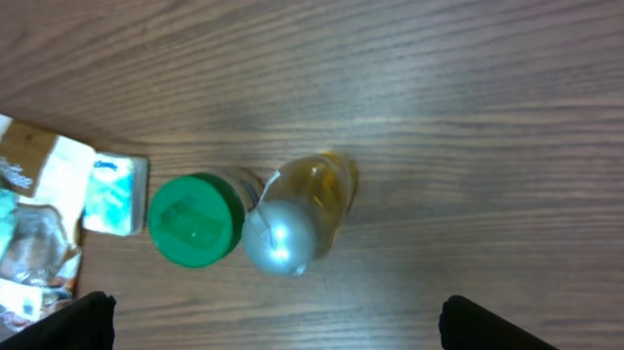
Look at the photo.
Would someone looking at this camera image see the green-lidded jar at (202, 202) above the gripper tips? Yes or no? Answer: Yes
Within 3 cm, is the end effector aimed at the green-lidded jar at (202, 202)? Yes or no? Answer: No
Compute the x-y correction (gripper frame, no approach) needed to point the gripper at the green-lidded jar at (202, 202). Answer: 2.2 in to the left; 1.4 in down
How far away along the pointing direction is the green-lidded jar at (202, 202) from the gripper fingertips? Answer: About 5.2 in
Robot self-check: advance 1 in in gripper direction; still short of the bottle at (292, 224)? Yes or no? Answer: Yes
